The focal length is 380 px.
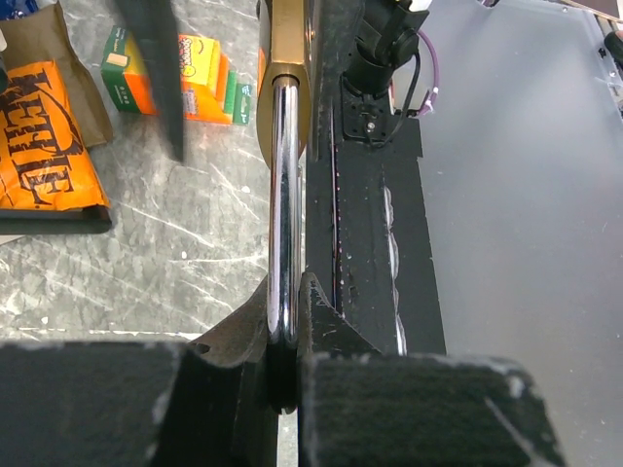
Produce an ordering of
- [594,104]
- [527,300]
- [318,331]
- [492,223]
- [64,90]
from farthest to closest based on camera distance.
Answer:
1. [594,104]
2. [492,223]
3. [527,300]
4. [64,90]
5. [318,331]

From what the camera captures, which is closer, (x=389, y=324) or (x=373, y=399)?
(x=373, y=399)

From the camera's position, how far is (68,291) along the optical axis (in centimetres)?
37.8

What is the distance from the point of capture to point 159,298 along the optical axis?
39.1cm

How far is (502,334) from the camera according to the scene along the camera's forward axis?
44.2 cm

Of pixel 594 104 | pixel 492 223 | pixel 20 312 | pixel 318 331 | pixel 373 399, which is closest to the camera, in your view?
pixel 373 399

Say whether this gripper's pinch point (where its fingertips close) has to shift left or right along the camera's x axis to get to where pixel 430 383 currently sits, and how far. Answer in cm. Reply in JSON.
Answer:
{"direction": "right", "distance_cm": 1.6}

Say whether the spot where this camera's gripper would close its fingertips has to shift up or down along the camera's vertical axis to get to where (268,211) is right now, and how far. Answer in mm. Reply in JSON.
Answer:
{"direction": "up", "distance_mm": 46}

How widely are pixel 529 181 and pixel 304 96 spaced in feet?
1.786

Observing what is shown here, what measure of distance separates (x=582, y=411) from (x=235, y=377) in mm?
525

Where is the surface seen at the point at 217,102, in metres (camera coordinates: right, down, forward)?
(-0.110, -0.158, 0.451)

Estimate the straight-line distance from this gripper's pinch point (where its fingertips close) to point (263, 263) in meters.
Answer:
0.280

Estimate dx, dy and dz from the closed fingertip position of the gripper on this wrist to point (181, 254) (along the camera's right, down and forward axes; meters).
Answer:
(-0.134, 0.002, 0.264)

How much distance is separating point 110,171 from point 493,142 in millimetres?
517

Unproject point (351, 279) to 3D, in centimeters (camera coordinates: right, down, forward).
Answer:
(4.8, 5.0, 43.6)

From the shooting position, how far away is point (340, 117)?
0.518m

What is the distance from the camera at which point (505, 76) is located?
2.034 ft

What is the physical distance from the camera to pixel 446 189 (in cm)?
50.7

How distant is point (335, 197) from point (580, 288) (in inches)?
13.32

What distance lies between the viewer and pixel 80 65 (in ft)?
1.407

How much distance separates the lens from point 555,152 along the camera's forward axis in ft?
1.880

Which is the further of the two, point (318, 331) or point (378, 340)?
point (378, 340)

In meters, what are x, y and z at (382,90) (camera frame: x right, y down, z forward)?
(0.100, -0.203, 0.531)

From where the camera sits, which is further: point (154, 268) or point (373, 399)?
point (154, 268)

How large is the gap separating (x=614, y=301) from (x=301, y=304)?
0.556 m

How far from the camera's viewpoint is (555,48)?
0.677m
